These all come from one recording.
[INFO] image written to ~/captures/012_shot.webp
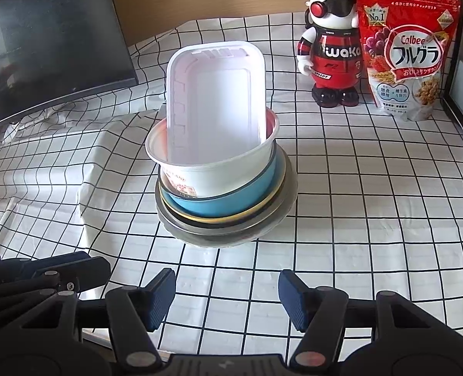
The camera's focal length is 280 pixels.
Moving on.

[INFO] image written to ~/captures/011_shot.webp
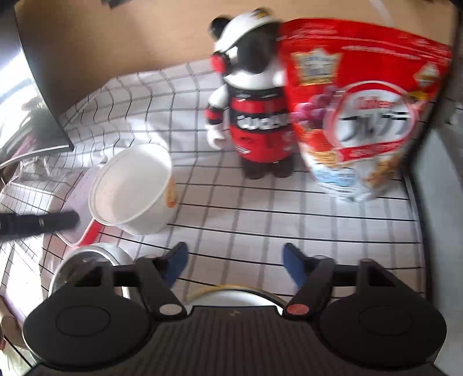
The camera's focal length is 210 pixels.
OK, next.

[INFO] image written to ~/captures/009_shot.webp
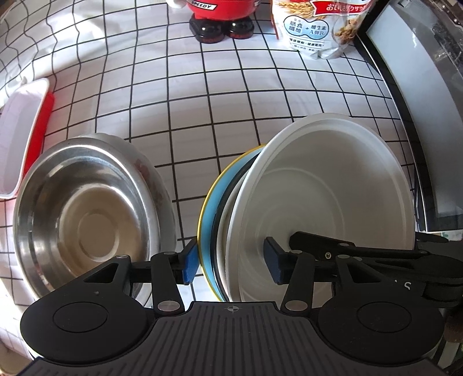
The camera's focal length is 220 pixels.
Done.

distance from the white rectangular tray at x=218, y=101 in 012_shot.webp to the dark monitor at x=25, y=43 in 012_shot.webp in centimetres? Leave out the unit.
51.5
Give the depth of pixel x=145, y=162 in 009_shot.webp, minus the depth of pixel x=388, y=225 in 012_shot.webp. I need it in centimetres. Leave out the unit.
-17.7
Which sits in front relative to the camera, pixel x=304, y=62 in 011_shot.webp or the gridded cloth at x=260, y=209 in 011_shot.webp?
pixel x=304, y=62 in 011_shot.webp
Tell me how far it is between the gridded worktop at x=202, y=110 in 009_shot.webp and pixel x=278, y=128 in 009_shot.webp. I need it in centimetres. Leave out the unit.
9.0
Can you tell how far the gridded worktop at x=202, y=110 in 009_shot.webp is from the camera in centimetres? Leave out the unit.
23.5
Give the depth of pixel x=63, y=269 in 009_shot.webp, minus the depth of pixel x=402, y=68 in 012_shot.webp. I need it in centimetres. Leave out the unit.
-22.6
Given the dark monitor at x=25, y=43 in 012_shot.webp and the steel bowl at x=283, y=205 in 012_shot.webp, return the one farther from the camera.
dark monitor
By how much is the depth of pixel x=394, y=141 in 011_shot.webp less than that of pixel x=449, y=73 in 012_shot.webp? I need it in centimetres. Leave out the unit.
21.4
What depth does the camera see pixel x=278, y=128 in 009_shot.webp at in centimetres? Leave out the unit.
24.0
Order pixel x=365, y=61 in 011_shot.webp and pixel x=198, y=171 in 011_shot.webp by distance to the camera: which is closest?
pixel x=365, y=61 in 011_shot.webp
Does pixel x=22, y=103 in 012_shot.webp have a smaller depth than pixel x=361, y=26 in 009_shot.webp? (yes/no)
No
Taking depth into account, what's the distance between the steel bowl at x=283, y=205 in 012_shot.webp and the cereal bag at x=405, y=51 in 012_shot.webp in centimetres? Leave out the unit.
35.4
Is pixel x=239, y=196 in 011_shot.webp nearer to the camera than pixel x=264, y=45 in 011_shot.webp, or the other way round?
pixel x=264, y=45 in 011_shot.webp
